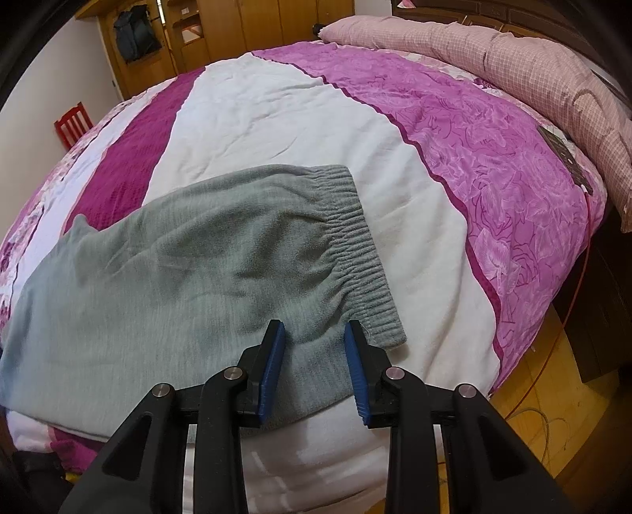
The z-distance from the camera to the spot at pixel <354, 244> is 13.3 cm.
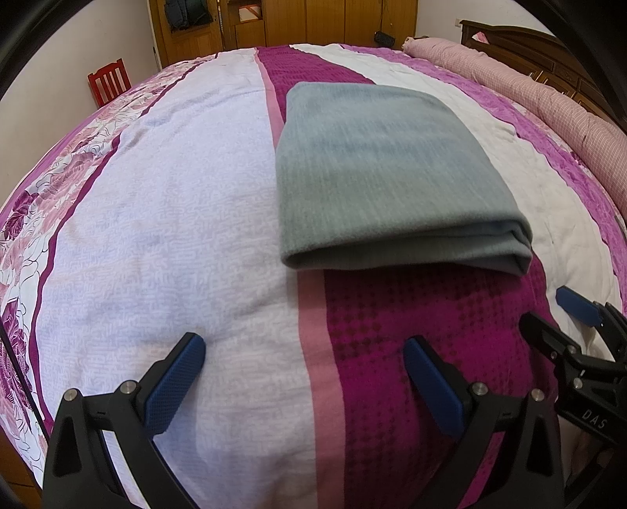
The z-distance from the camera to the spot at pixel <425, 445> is 7.1 cm.
